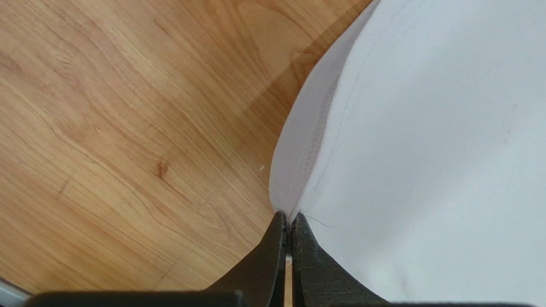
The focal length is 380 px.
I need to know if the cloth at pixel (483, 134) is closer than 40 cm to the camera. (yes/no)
Yes
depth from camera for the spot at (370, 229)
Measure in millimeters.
207 mm
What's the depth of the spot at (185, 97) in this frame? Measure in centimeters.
16.7 cm
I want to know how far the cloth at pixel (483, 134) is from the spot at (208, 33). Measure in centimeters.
15.3 cm
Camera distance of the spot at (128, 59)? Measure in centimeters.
15.8 cm
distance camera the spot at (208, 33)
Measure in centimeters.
16.1 cm
